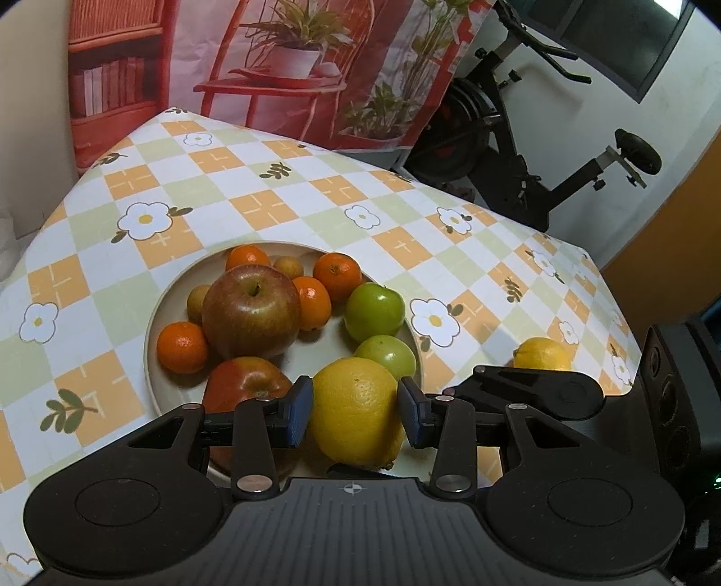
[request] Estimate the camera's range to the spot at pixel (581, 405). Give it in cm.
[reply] The camera is 15.4 cm from the spot at pixel (581, 405).
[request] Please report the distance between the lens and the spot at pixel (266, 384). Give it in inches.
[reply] I'd estimate 6.5 in.
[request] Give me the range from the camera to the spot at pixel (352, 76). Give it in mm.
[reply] About 814 mm.
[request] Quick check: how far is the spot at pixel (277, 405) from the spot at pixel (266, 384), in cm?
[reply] Close to 5.8 cm.
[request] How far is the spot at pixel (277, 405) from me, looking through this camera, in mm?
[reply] I'd estimate 111 mm.
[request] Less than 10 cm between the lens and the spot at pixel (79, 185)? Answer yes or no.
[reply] No
